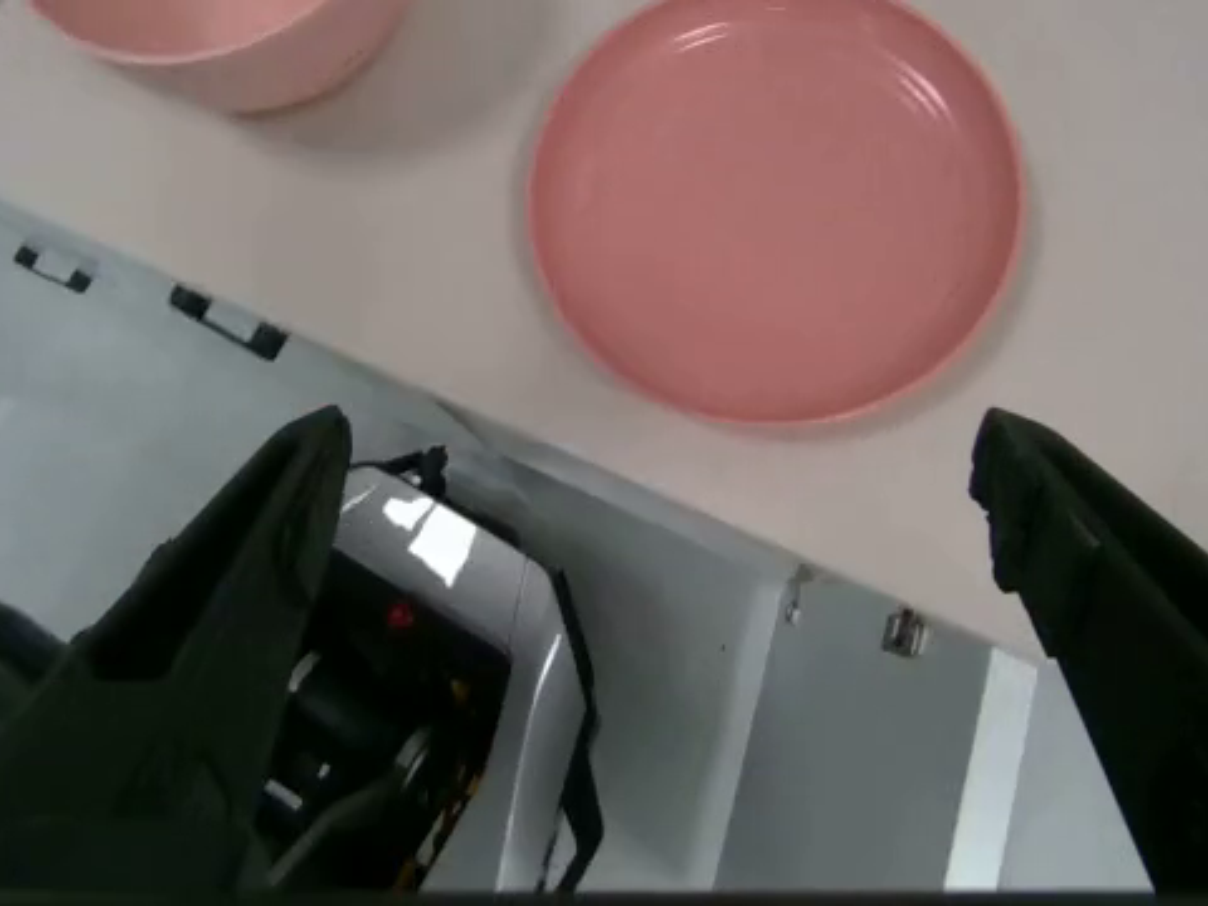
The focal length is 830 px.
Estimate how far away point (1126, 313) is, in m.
0.29
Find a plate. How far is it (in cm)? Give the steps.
Pixel: (778, 202)
Endpoints: (527, 211), (1020, 211)
Size in pixels = 1020 - 527 = 493 px
Physical size ~ 17.7 cm
Distance = focal length * physical size / size in pixels = 830 * 17.7 / 493 = 29.8 cm
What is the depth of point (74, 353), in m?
1.18
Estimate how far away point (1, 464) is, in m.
1.20
